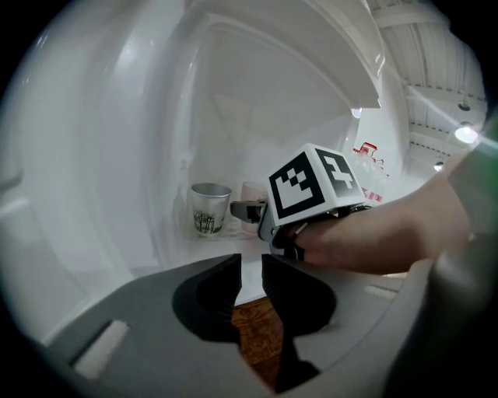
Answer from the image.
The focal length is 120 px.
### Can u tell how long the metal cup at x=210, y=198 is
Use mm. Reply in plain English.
around 103 mm

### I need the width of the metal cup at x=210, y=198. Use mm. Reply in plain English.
56 mm or so.

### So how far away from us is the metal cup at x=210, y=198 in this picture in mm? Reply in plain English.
The metal cup at x=210, y=198 sits about 176 mm away.

